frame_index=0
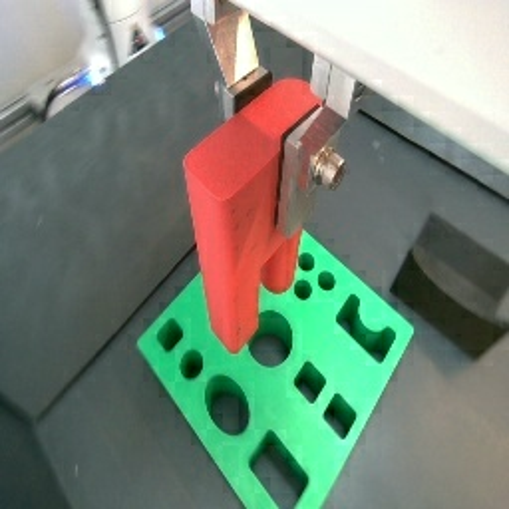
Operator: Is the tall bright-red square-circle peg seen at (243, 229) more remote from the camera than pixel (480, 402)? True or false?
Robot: False.
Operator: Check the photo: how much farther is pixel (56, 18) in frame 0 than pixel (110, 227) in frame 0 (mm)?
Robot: About 278mm.
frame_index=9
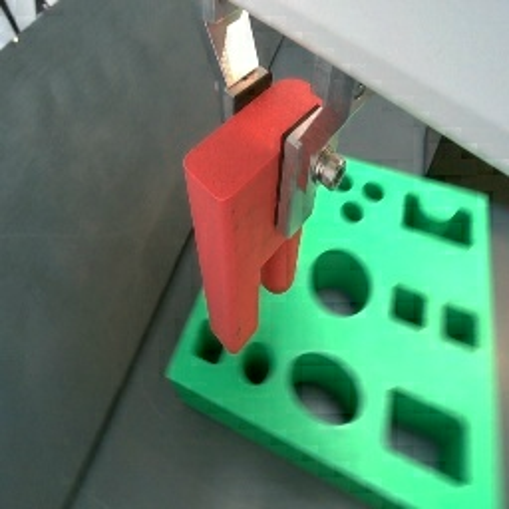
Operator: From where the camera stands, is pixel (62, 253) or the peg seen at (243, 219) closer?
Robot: The peg seen at (243, 219).
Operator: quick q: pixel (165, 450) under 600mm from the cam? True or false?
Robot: True.
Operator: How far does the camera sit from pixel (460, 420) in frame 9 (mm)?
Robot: About 219mm.
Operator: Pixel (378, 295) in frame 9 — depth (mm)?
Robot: About 264mm.
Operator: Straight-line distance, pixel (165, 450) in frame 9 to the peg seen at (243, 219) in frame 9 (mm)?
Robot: About 212mm.
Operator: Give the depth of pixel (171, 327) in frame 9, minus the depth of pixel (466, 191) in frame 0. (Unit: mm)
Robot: -191mm.
